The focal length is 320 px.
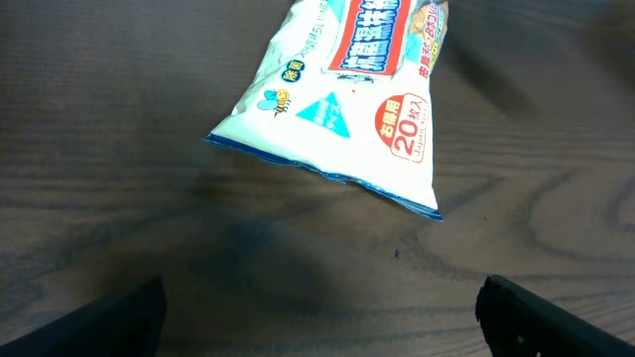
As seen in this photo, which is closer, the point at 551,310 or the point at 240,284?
the point at 551,310

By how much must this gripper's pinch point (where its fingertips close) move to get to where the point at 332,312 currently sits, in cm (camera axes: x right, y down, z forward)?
(0.8, 3.6, 7.3)

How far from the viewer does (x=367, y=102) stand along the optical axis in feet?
0.621

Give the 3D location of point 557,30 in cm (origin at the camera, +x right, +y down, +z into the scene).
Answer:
(27.4, -17.1, 36.7)

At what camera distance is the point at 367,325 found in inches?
6.71

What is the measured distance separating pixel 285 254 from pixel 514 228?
0.543 ft

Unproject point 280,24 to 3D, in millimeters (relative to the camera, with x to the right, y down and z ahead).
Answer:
(-30, -117, 243)

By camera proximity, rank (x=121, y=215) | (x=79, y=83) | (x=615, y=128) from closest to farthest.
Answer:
(x=121, y=215), (x=79, y=83), (x=615, y=128)

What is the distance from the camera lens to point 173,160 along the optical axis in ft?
0.581

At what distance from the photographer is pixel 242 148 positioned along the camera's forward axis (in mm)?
171

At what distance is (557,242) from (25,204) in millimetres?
324

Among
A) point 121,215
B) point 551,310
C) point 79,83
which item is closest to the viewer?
point 551,310

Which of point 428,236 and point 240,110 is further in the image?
point 428,236

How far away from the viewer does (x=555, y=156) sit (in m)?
0.273

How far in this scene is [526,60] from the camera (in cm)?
32.0

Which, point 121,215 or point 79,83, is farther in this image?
point 79,83

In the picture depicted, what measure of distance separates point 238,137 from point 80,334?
0.385ft

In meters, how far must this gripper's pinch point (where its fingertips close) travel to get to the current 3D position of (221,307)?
0.080

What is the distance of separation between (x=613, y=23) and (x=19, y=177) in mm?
619

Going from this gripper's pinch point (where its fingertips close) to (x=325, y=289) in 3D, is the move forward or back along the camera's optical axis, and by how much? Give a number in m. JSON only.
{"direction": "forward", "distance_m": 0.077}

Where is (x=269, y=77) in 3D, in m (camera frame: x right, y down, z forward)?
(-0.029, -0.060, 0.190)

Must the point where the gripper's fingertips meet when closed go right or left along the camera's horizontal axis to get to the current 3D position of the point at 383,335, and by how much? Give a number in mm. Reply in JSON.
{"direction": "right", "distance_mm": 35}

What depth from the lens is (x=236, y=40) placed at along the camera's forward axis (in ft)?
0.738

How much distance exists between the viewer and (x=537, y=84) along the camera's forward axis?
30.9 cm

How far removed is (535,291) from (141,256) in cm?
23.7

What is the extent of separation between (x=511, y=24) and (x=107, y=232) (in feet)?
1.344

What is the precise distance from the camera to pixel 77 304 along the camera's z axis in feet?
0.455
